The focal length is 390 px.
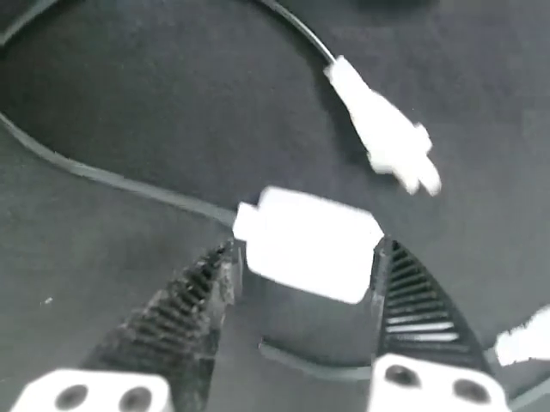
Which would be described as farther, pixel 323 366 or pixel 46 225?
pixel 323 366

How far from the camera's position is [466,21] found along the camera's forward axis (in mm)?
137

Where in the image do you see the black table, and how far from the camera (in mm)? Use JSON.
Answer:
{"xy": [94, 283], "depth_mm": 169}

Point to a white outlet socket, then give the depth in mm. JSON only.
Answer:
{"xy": [309, 245], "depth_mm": 151}

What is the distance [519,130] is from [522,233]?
0.049 m

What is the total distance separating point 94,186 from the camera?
0.151 metres

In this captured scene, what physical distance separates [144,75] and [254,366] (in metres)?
0.145

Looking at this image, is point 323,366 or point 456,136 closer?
point 456,136

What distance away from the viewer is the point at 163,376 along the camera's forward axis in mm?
79

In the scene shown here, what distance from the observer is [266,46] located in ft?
0.445

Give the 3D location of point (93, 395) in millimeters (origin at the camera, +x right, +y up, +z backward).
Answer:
(-32, -35, -71)

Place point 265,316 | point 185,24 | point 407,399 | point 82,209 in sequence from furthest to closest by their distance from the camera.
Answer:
point 265,316 → point 82,209 → point 185,24 → point 407,399

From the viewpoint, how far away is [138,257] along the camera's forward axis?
16.6 cm

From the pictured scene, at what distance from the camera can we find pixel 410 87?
146 millimetres

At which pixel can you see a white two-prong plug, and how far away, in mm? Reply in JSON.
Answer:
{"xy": [382, 137], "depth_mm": 144}

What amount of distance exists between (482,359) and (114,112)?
133 millimetres

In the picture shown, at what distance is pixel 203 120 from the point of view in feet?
0.474

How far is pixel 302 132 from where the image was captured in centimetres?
14.9

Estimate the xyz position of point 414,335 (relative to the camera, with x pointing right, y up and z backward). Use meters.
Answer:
(0.033, -0.031, -0.090)

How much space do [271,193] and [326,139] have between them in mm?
31
